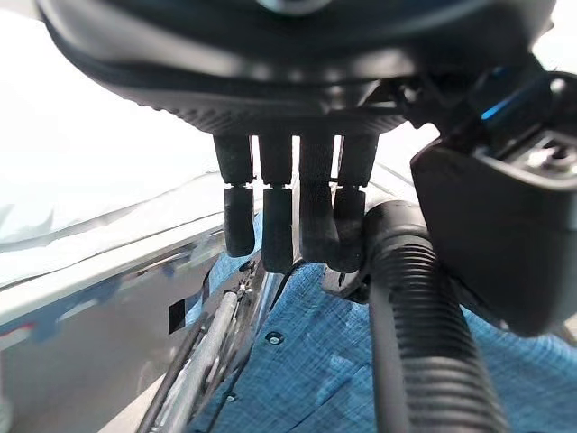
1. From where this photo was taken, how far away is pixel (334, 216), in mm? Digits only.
103
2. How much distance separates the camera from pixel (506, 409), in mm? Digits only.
251
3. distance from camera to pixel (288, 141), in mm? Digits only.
85
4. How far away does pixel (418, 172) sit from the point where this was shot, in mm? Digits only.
61
